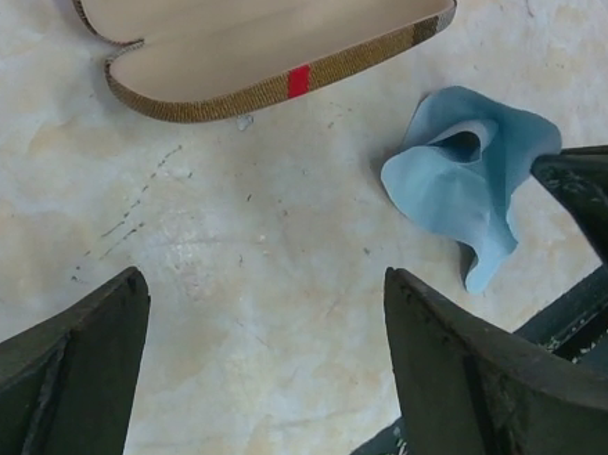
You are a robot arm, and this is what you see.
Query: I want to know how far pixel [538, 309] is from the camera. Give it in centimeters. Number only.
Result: 35
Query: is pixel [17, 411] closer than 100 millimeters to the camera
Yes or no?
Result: yes
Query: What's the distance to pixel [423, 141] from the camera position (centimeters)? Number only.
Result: 29
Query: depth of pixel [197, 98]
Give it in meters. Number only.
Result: 0.17
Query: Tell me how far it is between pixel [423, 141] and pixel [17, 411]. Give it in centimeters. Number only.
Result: 26
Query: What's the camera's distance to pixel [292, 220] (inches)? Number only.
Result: 10
